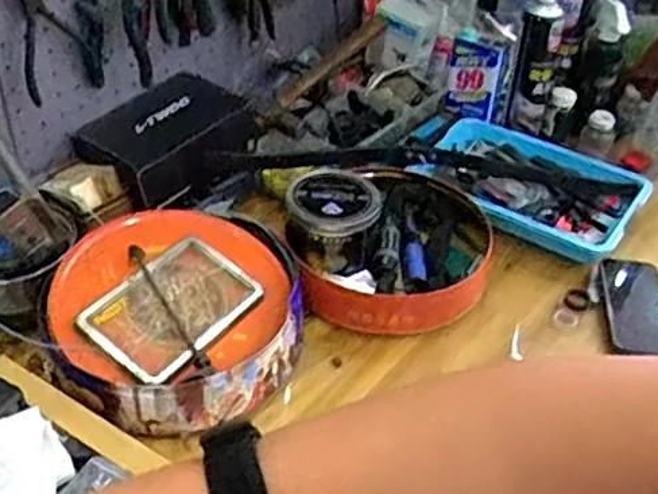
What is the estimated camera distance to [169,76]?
1.123 meters

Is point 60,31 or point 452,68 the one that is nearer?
point 60,31

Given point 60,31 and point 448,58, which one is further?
point 448,58

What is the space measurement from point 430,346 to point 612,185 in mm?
426

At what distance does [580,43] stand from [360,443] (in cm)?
111.2

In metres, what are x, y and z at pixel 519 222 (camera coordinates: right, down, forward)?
(0.272, -0.036, 1.134)

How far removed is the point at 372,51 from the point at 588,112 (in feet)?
1.301

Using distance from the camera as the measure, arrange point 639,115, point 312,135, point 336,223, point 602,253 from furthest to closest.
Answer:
point 639,115, point 312,135, point 602,253, point 336,223

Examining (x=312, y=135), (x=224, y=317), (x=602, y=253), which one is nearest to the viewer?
(x=224, y=317)

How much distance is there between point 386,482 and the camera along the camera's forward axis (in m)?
0.284

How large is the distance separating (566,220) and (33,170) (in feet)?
2.460

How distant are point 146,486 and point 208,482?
0.023 m

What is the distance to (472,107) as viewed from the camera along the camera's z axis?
1327mm

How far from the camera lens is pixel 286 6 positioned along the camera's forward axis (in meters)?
1.245

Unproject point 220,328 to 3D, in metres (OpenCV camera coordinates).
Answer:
(-0.123, 0.092, 0.896)

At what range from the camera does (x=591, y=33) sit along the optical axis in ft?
4.100

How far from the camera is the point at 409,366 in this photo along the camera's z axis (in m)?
1.027

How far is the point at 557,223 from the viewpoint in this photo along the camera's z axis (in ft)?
3.752

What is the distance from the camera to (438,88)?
131.9 centimetres

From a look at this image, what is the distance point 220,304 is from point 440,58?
2.096 ft

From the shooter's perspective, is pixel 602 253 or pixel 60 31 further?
pixel 602 253

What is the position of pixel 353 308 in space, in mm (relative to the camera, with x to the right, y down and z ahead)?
(31, 76, 981)

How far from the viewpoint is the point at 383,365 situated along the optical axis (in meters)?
1.007
